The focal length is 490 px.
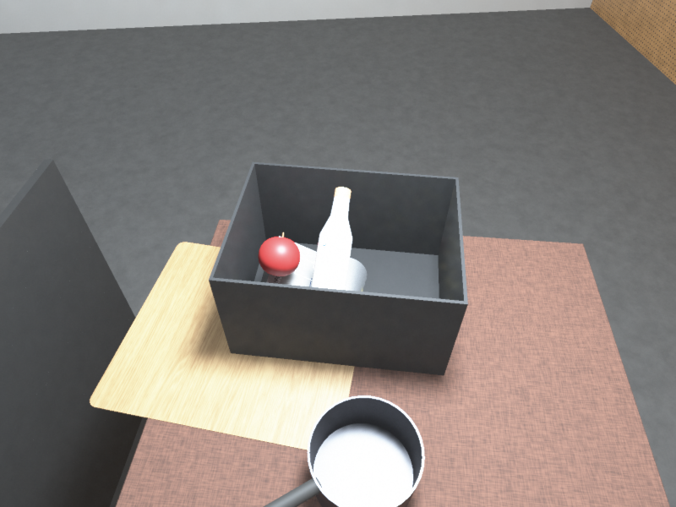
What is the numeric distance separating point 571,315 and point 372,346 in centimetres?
43.6

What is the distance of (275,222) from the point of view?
1082 millimetres

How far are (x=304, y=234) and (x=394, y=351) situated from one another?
362 millimetres

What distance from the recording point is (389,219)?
103.5 cm

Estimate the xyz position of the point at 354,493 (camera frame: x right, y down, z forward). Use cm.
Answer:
(2.5, 37.2, 76.5)

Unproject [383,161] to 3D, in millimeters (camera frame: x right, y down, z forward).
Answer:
(238, -482, 2600)

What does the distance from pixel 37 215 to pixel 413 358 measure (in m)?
0.85

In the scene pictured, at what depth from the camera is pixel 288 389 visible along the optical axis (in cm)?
88.6

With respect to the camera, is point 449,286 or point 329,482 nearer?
point 329,482

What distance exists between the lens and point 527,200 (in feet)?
7.87

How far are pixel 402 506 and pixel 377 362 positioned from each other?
0.834ft

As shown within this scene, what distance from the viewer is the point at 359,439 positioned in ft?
2.69

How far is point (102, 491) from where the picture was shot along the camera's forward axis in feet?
4.69

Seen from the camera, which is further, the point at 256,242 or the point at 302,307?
the point at 256,242

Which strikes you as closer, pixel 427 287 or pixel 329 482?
pixel 329 482

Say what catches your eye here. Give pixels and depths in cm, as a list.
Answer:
- pot [361,457]: 80.2 cm
- bottle [334,246]: 85.9 cm

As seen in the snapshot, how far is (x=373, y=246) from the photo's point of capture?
110.2 centimetres

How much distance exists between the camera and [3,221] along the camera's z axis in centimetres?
97.1
